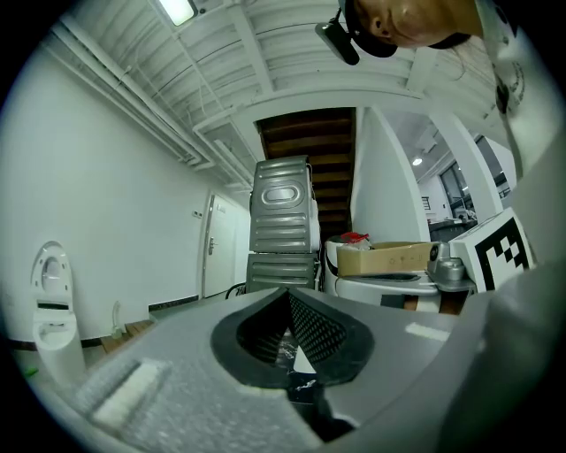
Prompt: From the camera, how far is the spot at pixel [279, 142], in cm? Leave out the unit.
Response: 166.6

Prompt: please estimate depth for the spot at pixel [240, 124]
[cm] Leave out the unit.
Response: 134.4

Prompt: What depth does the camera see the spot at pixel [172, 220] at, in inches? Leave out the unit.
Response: 62.2

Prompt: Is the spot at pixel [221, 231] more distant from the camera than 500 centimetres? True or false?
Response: False

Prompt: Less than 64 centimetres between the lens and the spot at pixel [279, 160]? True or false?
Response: False

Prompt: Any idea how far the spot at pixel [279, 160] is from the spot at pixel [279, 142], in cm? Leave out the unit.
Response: 79.3

